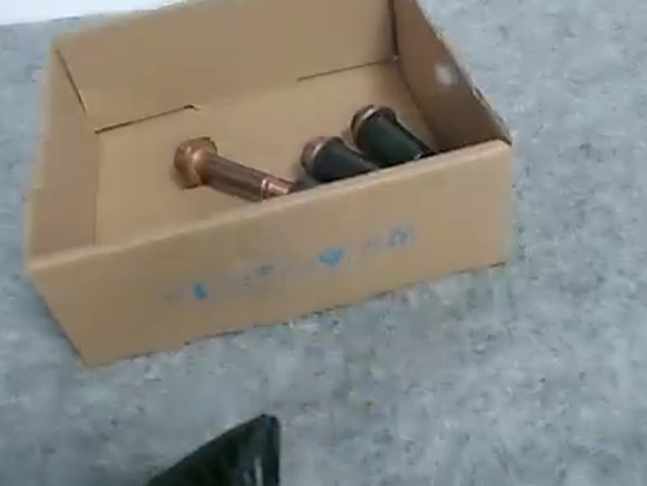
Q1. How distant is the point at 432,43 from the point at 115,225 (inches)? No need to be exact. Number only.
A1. 6

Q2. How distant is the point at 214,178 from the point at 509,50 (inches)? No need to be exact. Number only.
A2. 6

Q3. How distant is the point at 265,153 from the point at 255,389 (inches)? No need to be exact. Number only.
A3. 5

